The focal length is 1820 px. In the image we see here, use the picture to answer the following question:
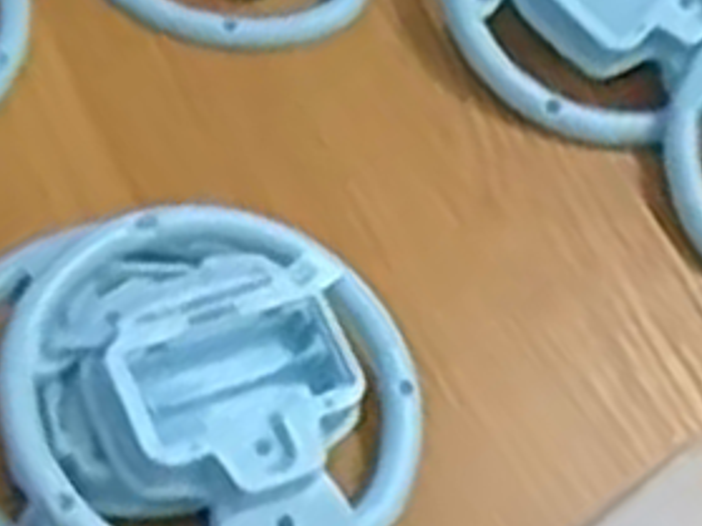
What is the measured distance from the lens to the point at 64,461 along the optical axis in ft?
1.415

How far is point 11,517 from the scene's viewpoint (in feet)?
1.453

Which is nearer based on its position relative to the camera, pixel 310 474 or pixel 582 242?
pixel 310 474

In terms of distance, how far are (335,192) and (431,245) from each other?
0.031 meters

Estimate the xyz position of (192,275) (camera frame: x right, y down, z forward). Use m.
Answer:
(-0.039, 0.003, 0.446)

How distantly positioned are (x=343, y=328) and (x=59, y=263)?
0.242 ft

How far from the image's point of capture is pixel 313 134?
52.1 centimetres

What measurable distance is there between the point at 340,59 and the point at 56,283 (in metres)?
0.125

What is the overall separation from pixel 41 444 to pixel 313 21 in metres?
0.169

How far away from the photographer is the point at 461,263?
0.505 m

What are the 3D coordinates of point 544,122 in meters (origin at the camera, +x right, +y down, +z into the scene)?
(0.055, -0.041, 0.527)

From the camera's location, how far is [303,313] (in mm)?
450

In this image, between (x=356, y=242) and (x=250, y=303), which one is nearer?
(x=250, y=303)

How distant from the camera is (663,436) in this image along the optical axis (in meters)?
0.477

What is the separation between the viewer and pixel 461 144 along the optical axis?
0.524m

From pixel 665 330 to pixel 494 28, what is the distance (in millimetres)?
100

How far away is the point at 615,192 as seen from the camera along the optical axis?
0.522m

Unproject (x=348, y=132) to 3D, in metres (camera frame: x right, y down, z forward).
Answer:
(-0.001, -0.037, 0.522)

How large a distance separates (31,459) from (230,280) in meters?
0.065

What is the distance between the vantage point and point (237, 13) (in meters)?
0.530

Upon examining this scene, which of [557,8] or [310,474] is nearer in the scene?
[310,474]
